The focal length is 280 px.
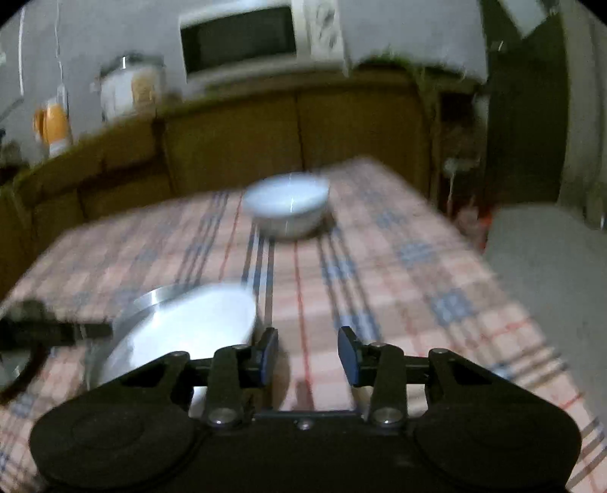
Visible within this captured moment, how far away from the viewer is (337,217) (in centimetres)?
45.1

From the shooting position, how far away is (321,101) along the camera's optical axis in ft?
2.062

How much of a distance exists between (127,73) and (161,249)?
729 mm

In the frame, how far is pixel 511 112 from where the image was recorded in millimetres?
1043

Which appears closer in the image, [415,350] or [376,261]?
[415,350]

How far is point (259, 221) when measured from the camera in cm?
37.9

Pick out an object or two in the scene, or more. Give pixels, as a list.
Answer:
- white bowl [288,207]
- white plate [186,326]

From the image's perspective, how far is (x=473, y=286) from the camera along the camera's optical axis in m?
0.269

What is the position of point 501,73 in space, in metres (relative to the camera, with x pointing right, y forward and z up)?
(1.004, 0.920, 0.982)

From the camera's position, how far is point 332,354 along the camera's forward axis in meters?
0.235

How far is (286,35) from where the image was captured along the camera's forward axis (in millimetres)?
574

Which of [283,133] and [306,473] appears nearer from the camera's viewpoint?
[306,473]

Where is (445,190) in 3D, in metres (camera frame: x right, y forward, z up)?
(0.447, 0.793, 0.237)

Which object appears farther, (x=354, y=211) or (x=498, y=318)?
(x=354, y=211)

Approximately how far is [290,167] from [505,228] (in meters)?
1.176

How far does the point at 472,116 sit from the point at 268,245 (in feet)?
4.085

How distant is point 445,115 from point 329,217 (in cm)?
69.1

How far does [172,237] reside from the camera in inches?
18.16
